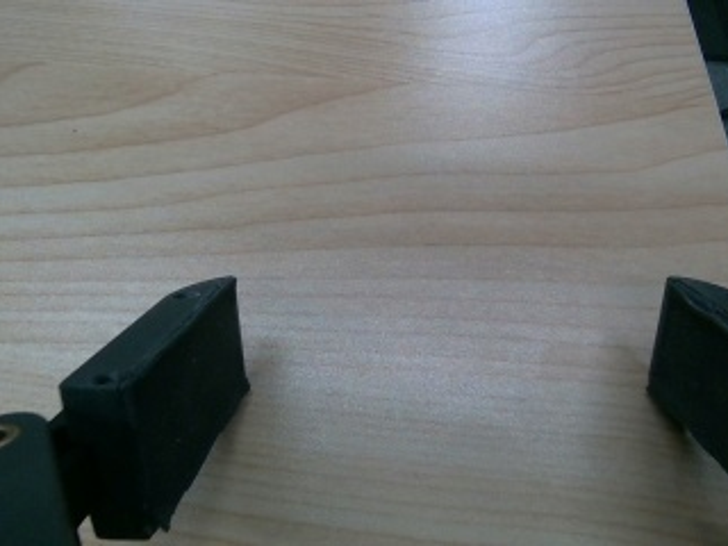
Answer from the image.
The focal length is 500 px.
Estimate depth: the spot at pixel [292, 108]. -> Approx. 0.141 metres.
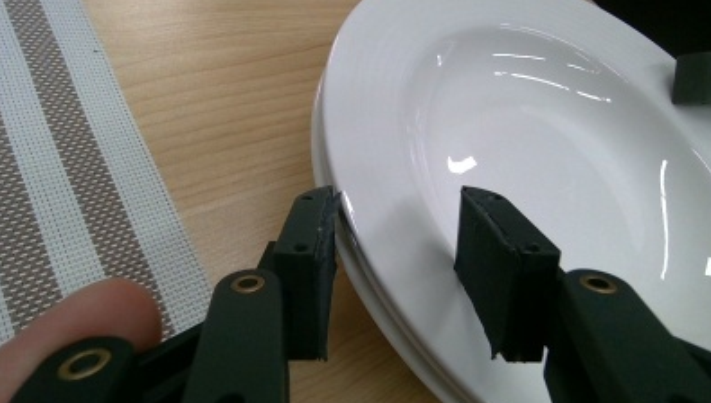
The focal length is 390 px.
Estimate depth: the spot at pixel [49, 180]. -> Approx. 0.126 metres.
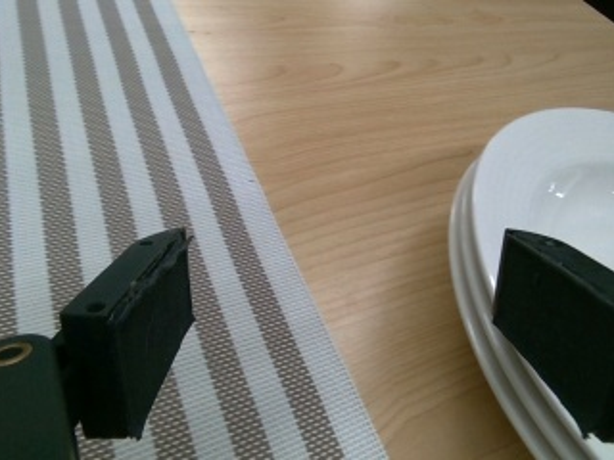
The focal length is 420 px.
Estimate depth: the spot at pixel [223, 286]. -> Approx. 0.168 metres.
